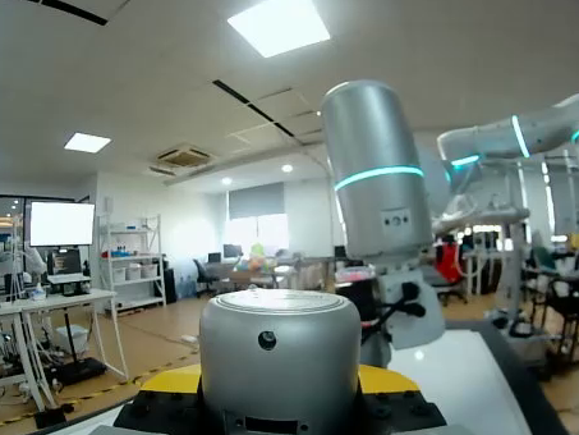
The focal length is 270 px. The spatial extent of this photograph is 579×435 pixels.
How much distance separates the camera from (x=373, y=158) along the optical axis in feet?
0.799

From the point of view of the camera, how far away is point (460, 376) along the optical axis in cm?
35.3

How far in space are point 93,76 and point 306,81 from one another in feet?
6.792

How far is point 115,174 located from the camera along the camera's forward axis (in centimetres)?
440.0

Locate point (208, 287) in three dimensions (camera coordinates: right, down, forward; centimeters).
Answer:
(-181.9, 154.4, 576.7)

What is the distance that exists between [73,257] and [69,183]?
149.82 inches

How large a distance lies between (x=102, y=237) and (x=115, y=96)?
112.46 inches

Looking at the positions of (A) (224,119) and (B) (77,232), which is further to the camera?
(A) (224,119)

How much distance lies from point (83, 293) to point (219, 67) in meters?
2.227

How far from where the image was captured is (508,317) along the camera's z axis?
62.06 inches

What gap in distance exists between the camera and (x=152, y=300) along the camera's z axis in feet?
14.548

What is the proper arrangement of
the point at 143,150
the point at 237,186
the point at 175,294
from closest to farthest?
the point at 143,150 < the point at 175,294 < the point at 237,186

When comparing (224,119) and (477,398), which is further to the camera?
(224,119)

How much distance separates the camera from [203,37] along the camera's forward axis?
172.7 cm

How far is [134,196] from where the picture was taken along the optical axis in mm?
4724

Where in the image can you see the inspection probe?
(279,370)

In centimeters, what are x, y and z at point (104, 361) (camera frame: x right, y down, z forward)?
(-166.3, 122.1, 173.6)

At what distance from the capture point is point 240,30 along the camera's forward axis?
5.365ft
